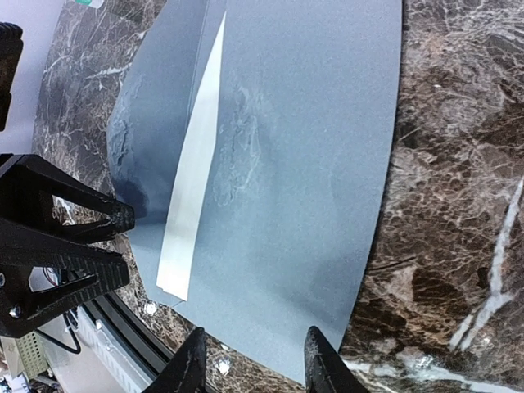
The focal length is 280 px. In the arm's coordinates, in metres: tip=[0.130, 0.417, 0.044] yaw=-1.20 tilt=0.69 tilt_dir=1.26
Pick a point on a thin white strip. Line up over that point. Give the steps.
Thin white strip: at (186, 204)
Where the gripper would land: (294, 308)
Error right in the image ~ -0.067 m
Error up in the image ~ 0.045 m
Image right, in the arm's axes = (cos(yaw), sin(yaw)) = (cos(-1.20), sin(-1.20)) = (0.362, -0.932)
Image up, in the arm's axes = (-sin(yaw), cos(yaw)) = (0.932, 0.362)
Move = error right * image right + error up * image up = -0.067 * (0.362, -0.932) + 0.045 * (0.932, 0.362) = (0.018, 0.079) m
New position = tip + move = (0.130, 0.417) + (0.018, 0.079) = (0.148, 0.496) m
Length of the move = sqrt(0.018**2 + 0.079**2) = 0.081 m
Lined up before moving (within 0.02 m)? 0.081 >= 0.02, so no
